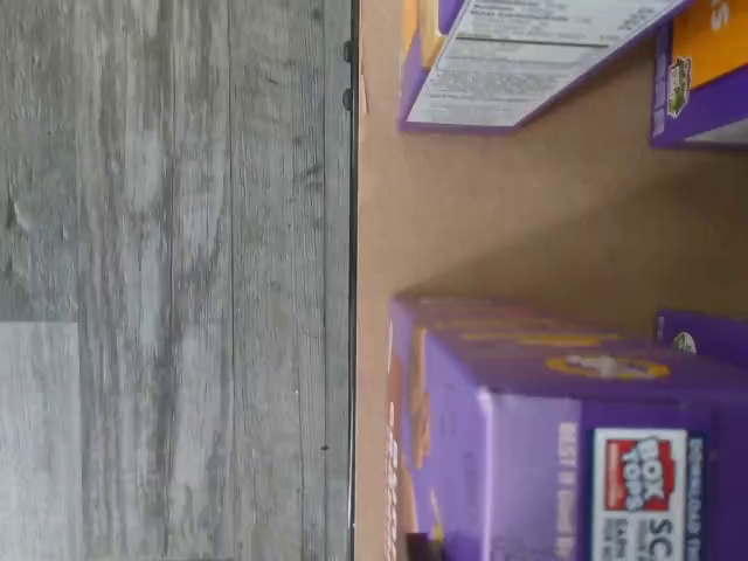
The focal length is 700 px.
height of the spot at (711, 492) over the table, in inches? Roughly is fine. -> 8
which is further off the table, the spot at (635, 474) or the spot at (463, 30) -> spot at (635, 474)
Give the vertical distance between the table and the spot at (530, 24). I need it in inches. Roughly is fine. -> 6
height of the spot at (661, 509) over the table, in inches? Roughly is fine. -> 8
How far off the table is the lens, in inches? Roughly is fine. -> 12
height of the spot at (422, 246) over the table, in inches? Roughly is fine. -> 0
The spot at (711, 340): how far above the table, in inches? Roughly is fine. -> 2
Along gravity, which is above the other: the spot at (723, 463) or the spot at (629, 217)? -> spot at (723, 463)
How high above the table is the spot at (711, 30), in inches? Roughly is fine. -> 2
